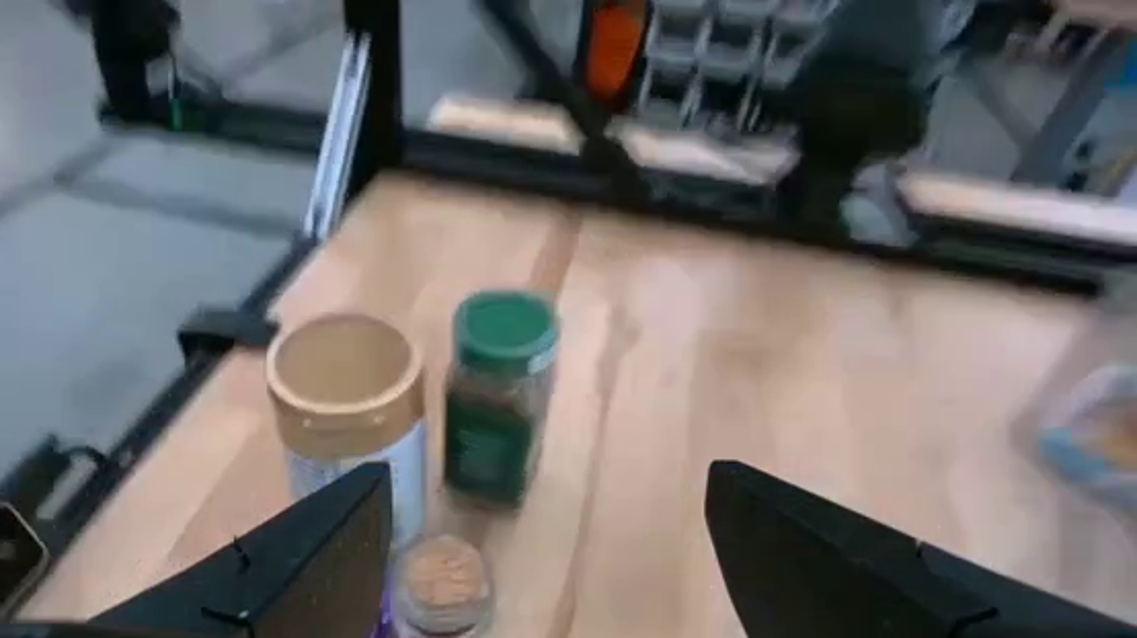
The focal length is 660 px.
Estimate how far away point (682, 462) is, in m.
0.368
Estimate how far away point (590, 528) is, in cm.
33.4
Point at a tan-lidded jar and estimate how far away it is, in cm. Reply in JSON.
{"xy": [345, 401], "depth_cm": 25.4}
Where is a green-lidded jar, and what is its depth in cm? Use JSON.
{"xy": [501, 390], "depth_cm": 27.6}
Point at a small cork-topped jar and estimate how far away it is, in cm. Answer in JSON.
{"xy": [446, 595], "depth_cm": 24.5}
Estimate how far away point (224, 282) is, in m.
1.894
